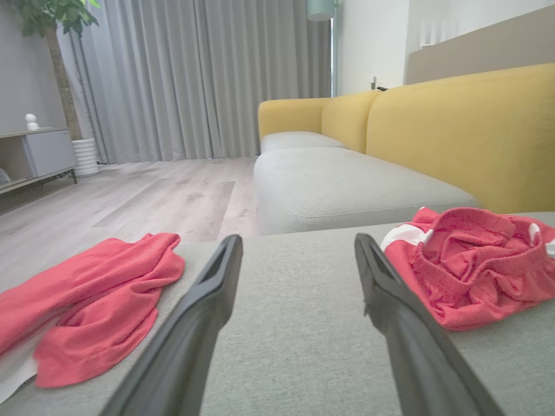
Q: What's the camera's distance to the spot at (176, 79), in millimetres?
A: 3429 millimetres.
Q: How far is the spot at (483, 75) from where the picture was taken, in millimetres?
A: 833 millimetres.
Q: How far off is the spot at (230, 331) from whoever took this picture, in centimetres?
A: 26.1 centimetres.
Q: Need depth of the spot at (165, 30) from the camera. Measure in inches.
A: 129.0 inches.
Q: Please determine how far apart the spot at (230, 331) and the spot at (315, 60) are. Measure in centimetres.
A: 377.2 centimetres.
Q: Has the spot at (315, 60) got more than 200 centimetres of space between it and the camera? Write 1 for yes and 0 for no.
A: 1
